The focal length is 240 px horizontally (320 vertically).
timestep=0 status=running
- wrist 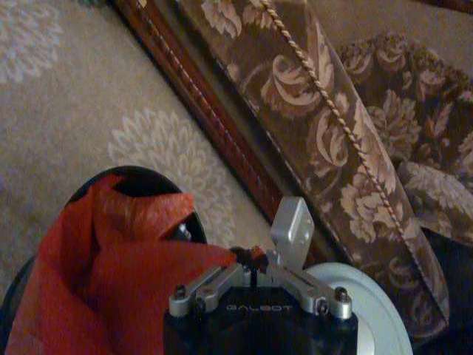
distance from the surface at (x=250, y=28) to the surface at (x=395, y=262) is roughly 694 millimetres
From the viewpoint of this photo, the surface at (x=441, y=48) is 1284 millimetres away.
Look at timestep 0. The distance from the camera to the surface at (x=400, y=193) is 737 millimetres.
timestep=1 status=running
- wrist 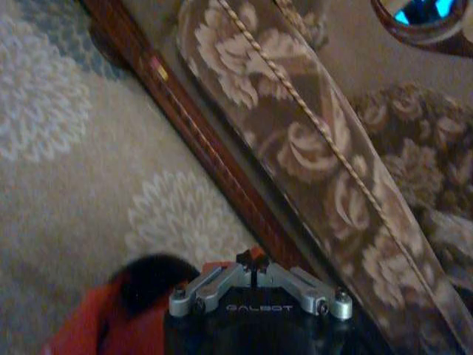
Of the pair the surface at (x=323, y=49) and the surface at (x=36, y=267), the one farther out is the surface at (x=323, y=49).
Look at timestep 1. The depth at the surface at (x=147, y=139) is 763 millimetres.
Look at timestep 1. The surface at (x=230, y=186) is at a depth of 788 millimetres.
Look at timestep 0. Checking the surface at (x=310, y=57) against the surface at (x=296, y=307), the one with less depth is the surface at (x=296, y=307).
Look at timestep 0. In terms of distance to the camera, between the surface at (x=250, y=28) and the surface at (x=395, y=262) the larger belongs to the surface at (x=395, y=262).
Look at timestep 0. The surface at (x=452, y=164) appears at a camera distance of 1264 millimetres.
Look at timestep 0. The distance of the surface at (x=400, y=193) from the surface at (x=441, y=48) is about 979 millimetres.
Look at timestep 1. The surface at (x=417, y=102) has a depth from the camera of 1093 millimetres.
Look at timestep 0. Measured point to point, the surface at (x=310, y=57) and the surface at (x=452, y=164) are 1186 millimetres apart.
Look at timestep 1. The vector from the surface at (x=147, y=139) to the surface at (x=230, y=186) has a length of 286 millimetres.
